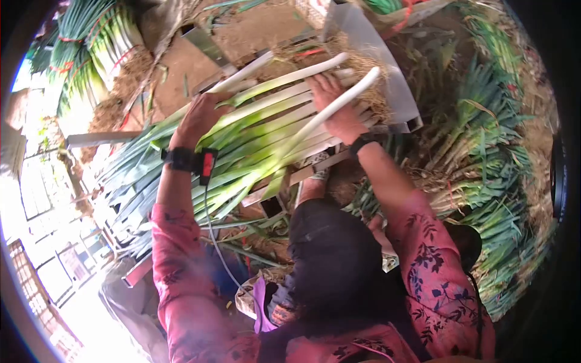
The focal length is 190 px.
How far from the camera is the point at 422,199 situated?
23.5 centimetres

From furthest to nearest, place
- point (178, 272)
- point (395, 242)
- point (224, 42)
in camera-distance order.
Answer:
1. point (224, 42)
2. point (395, 242)
3. point (178, 272)

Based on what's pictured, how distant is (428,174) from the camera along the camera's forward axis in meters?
0.521

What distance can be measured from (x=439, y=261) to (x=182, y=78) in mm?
901

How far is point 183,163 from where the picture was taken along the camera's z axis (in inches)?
10.60

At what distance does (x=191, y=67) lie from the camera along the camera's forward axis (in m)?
0.564

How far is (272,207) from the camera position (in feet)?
2.207

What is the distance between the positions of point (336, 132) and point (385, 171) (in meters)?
0.133

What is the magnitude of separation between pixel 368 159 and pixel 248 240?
0.557 m

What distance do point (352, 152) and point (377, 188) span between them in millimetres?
88

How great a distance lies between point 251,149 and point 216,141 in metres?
0.079

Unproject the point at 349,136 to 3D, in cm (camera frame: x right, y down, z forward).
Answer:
(14.0, -8.6, 36.9)

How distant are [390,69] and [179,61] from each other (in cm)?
74.0

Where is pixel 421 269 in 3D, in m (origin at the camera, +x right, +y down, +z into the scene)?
(0.198, 0.133, 0.184)

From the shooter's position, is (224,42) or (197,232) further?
(224,42)

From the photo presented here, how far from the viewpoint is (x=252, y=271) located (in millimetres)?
732

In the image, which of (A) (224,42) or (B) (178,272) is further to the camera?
(A) (224,42)

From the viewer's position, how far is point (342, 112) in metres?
0.349

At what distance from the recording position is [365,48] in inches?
11.35

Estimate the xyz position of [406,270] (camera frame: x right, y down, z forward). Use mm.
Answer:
(190, 142, 210)

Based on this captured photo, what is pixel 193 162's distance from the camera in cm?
29.1

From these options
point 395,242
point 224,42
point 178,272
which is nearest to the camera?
point 178,272
